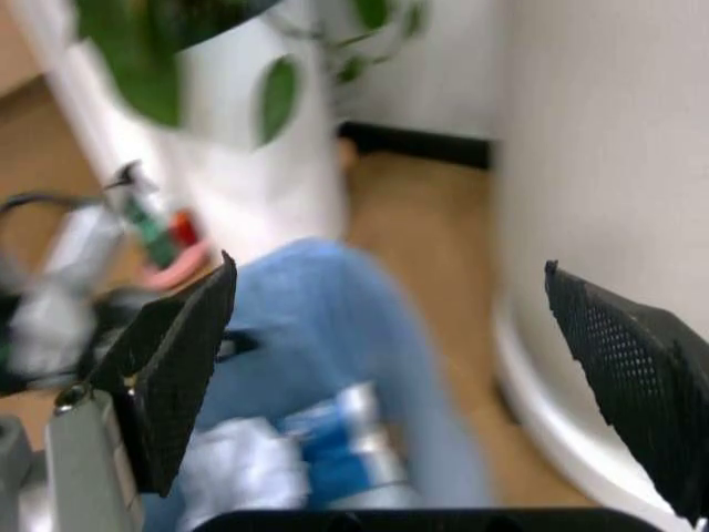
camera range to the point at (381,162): 106.7 cm
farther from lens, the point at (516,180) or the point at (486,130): the point at (486,130)
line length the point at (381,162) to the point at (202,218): 52.9 cm
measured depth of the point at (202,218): 77.8 cm
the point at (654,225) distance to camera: 24.0 cm
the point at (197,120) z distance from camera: 61.3 cm
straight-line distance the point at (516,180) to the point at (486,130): 56.7 cm
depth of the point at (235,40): 56.4 cm
